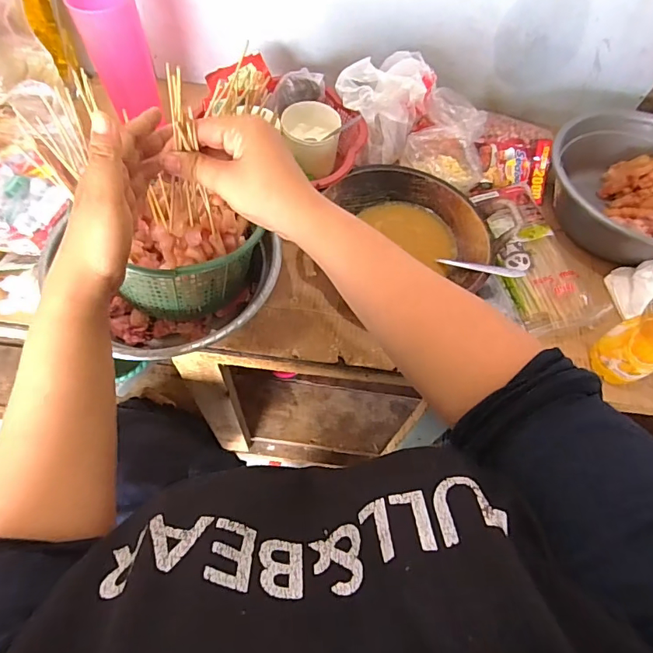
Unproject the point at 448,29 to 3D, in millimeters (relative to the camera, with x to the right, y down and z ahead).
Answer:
(171, -416, 646)

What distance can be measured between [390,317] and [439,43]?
54.1 cm

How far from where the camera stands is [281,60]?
70.3 cm

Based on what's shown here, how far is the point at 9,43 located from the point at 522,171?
681 millimetres

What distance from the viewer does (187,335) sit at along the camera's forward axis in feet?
1.736

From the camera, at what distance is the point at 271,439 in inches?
39.41

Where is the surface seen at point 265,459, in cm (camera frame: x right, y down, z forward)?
(-13.3, 29.1, 100.7)

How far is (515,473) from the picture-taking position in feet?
0.858

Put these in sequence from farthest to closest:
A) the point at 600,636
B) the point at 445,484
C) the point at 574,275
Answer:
the point at 574,275 → the point at 445,484 → the point at 600,636

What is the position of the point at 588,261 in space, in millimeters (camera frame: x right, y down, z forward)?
(353, -88, 622)

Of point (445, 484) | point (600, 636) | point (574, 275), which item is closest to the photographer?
point (600, 636)

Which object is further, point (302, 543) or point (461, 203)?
point (461, 203)

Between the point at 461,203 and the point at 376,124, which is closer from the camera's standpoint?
the point at 461,203

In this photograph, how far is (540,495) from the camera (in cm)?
23.8

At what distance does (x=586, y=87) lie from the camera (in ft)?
2.278

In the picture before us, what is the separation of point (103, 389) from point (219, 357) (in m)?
0.216

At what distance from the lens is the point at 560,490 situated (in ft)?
0.770

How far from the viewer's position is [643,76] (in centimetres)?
67.0

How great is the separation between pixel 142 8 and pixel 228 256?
48.9cm

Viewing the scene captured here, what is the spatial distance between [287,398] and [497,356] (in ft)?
2.516

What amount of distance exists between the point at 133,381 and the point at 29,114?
0.627 m

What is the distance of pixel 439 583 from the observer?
0.189 meters

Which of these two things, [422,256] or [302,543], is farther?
[422,256]
